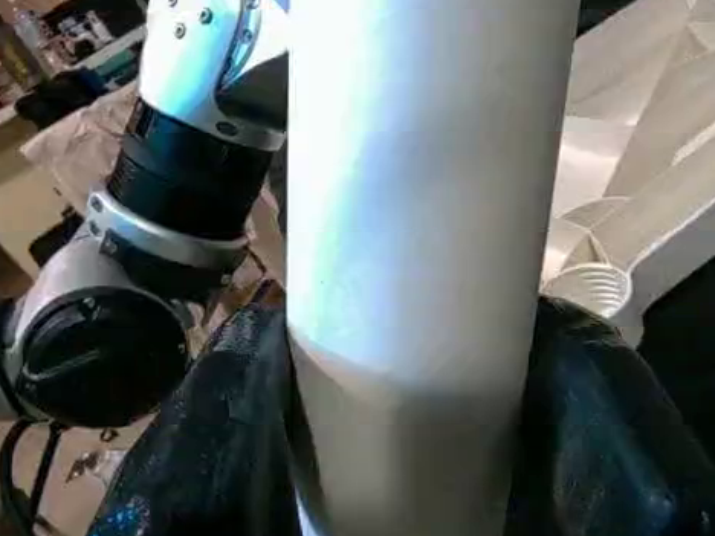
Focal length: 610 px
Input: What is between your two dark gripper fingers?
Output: A white cylindrical object
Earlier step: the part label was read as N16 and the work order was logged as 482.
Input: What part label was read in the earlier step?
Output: The part label was read as N16.
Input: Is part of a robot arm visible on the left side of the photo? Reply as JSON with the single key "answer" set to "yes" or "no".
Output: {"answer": "yes"}
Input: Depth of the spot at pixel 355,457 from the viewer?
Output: 8.5 centimeters.
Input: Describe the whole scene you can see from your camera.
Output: A smooth white cylinder fills the middle of the view, with dark, shiny gripper fingers on either side of it. A silver and black robot arm is on the left with a cluttered background behind it. On the right are pale, angular white surfaces and a small ribbed round piece.
